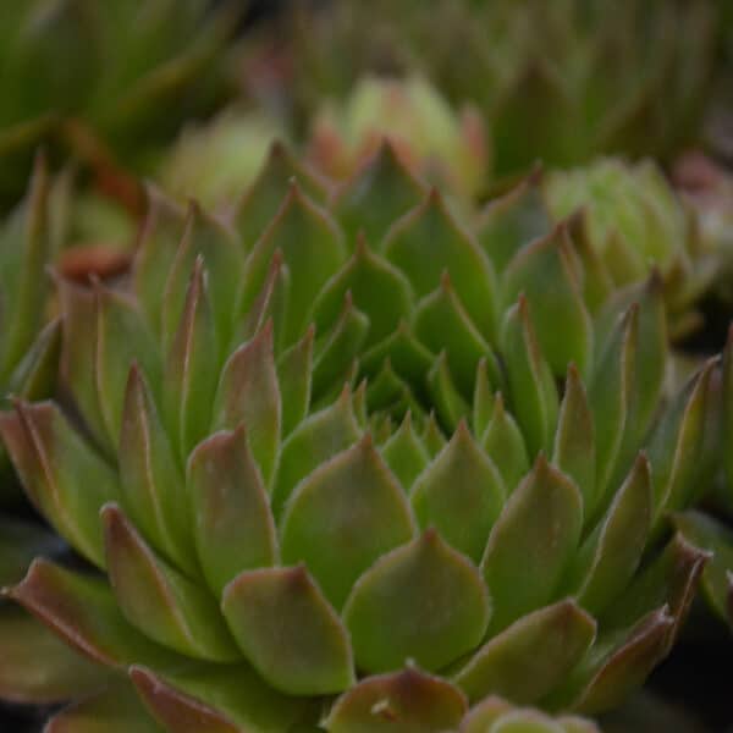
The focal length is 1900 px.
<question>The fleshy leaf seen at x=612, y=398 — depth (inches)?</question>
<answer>8.5 in</answer>
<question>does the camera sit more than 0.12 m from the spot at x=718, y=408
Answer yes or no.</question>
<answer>yes</answer>
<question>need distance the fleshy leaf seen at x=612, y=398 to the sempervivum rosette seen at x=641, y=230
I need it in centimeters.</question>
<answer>5.1 cm</answer>
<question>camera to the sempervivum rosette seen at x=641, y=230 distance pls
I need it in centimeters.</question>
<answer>26.1 cm</answer>
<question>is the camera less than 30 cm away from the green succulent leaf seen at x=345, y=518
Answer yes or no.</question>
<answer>yes</answer>
